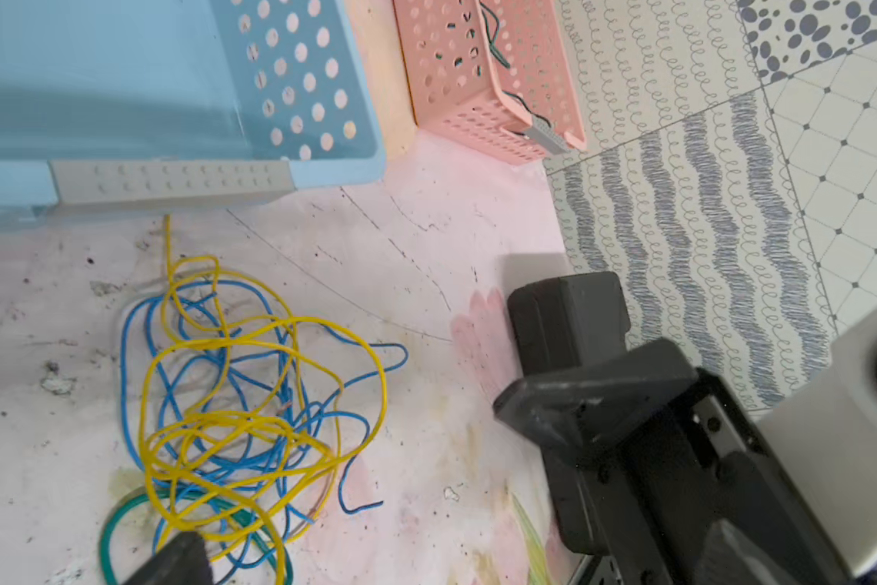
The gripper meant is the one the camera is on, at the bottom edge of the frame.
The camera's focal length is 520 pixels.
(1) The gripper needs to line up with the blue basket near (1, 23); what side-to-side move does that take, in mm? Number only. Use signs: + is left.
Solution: 176
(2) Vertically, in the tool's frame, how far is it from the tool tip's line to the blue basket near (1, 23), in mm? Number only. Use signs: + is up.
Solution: 76
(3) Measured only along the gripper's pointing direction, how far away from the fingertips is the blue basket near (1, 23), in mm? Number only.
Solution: 157
